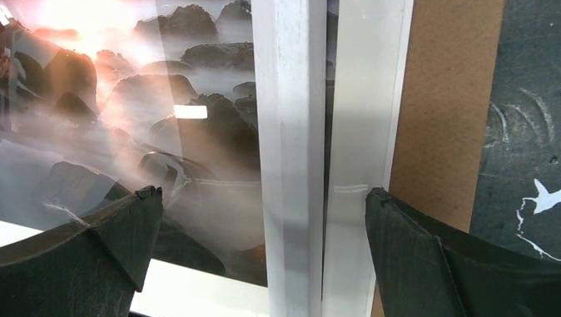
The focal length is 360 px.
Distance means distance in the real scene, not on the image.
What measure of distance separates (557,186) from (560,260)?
3.3cm

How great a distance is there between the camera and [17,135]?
0.693 feet

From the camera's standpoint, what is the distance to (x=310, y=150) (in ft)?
0.456

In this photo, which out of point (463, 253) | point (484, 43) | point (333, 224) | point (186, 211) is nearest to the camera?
point (463, 253)

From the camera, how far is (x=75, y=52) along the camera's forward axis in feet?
0.569

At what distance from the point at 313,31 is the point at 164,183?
0.113 m

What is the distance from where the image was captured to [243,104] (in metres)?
0.156

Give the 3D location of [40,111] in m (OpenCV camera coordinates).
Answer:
(-0.133, -0.026, 0.197)

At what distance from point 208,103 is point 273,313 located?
10.6 cm

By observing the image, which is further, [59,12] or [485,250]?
[59,12]

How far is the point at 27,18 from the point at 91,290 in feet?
0.497

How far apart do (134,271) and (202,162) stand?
0.218 ft

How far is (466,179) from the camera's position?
13.9cm

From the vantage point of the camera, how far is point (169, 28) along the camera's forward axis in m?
0.153

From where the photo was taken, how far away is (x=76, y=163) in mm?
205

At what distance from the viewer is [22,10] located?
0.569ft

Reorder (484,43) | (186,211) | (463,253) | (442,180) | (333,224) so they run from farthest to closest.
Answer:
(186,211), (333,224), (442,180), (484,43), (463,253)

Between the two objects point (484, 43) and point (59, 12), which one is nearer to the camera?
point (484, 43)

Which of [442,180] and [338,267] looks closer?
[442,180]

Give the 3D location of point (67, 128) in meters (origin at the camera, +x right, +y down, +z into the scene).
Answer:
(-0.117, -0.016, 0.196)

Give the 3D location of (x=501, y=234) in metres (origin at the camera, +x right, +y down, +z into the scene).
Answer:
(0.089, 0.031, 0.145)

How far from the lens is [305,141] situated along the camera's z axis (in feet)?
0.446

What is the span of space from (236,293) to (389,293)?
4.32 inches
